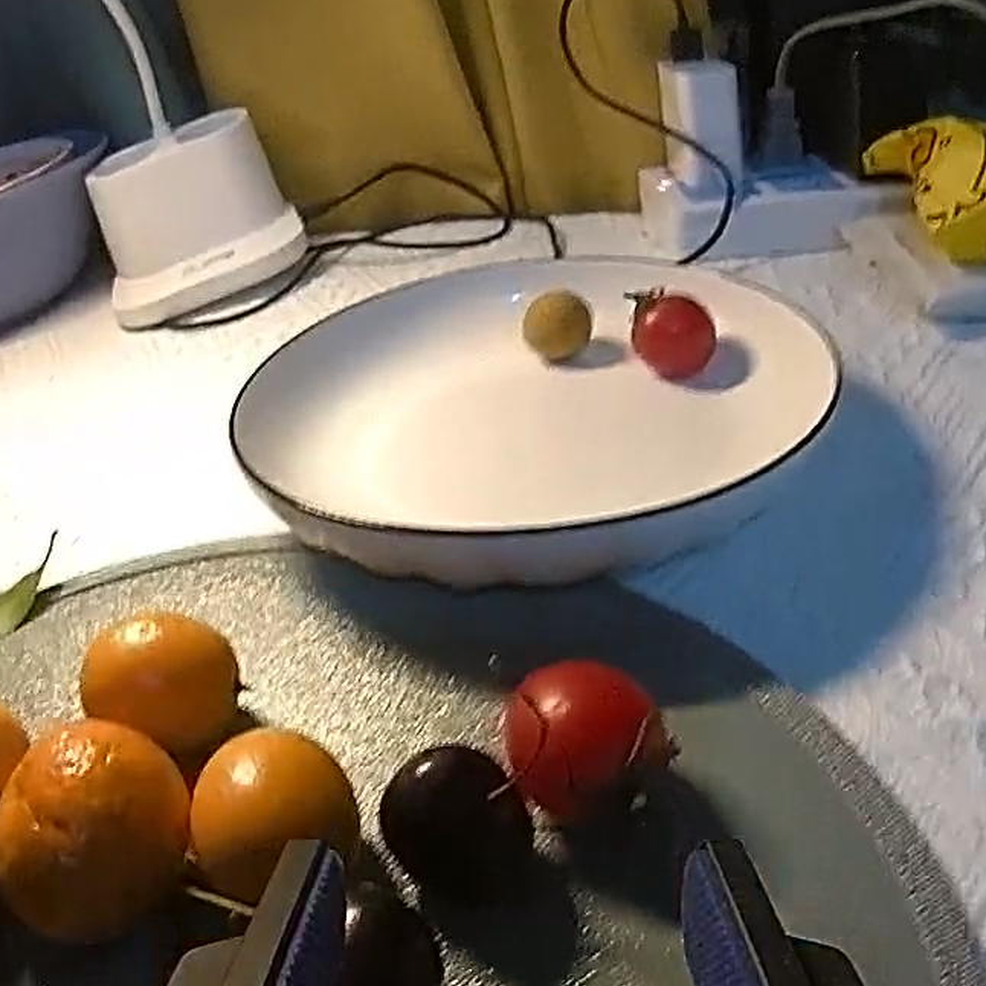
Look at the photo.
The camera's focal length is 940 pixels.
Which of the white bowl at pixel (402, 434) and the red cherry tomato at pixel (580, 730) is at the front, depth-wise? That would be the red cherry tomato.
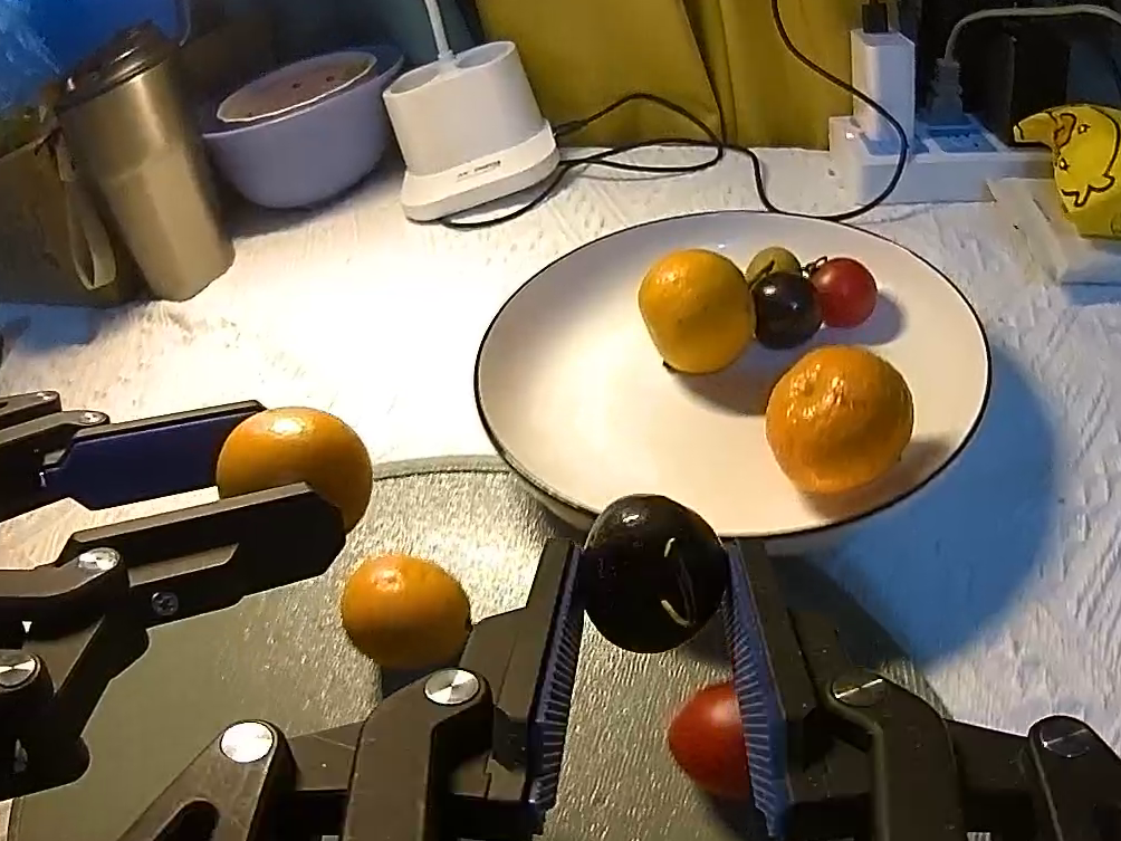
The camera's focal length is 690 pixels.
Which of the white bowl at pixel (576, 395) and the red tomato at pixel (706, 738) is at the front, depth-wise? That would be the red tomato.
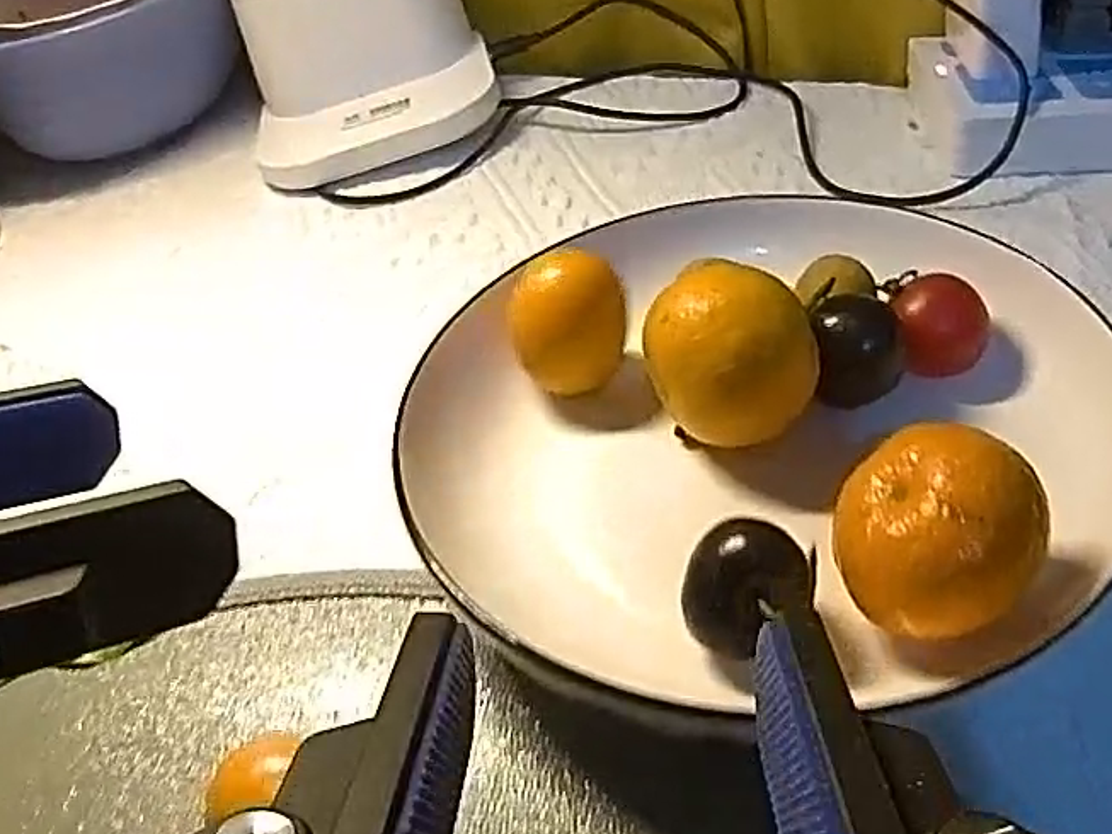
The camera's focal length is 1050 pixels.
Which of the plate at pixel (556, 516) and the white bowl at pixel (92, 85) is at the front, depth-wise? That would be the plate.
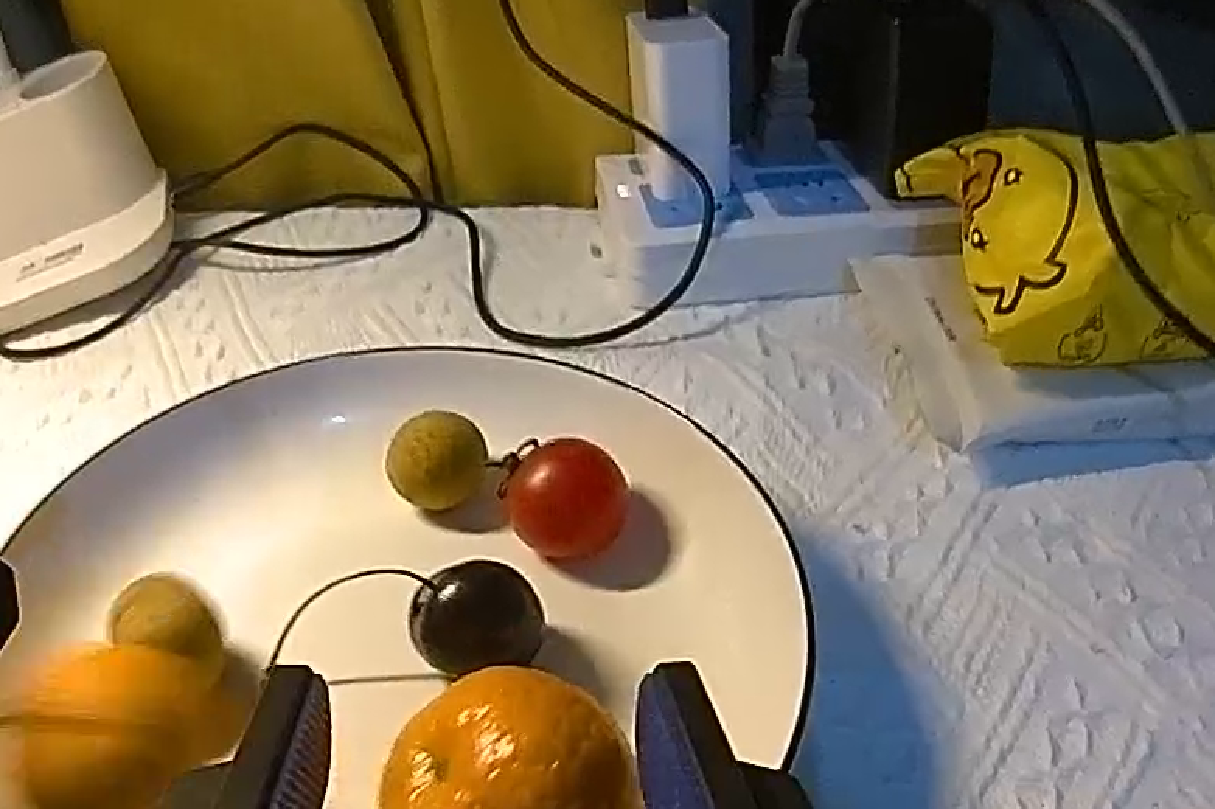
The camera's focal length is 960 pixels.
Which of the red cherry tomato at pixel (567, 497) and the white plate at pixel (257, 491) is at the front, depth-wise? That would be the red cherry tomato.
